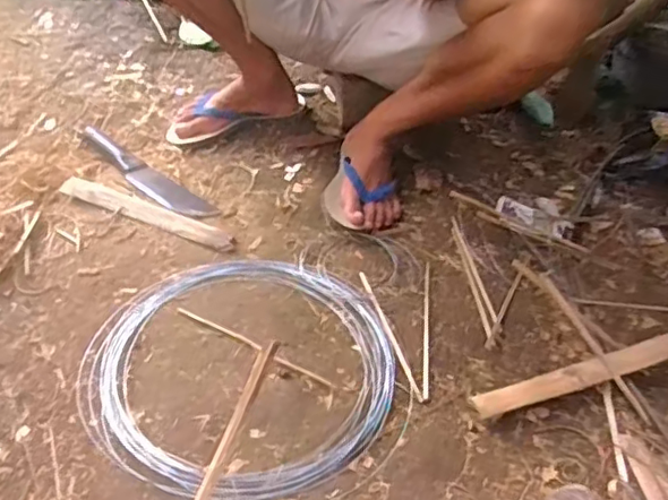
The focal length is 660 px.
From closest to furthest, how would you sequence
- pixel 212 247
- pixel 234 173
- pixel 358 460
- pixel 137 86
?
pixel 358 460
pixel 212 247
pixel 234 173
pixel 137 86

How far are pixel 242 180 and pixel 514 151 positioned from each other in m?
0.525

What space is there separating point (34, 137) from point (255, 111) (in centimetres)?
39.9

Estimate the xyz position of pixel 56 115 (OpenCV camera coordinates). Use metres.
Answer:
(-0.520, -0.251, 1.242)

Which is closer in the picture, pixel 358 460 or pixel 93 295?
pixel 358 460

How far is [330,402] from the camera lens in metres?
0.820

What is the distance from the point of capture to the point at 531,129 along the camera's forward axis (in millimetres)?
1311

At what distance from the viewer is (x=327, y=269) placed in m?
0.978

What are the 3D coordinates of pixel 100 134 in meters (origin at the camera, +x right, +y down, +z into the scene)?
(-0.422, -0.209, 1.197)

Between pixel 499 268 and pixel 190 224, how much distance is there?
1.574 feet

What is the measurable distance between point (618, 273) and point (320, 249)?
0.476m

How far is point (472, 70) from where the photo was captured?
2.899 ft

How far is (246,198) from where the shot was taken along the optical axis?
1.090 meters

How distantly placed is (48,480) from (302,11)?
0.742 meters

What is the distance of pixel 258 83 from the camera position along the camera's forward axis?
114.5cm

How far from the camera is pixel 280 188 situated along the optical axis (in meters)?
1.108

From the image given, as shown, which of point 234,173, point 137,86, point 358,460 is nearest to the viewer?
point 358,460

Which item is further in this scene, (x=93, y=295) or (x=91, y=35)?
(x=91, y=35)

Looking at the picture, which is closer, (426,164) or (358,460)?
(358,460)

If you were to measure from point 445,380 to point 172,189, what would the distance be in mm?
544

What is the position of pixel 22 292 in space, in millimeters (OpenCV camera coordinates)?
(-448, 61, 953)

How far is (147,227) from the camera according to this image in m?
1.023

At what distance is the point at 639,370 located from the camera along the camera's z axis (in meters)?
0.892
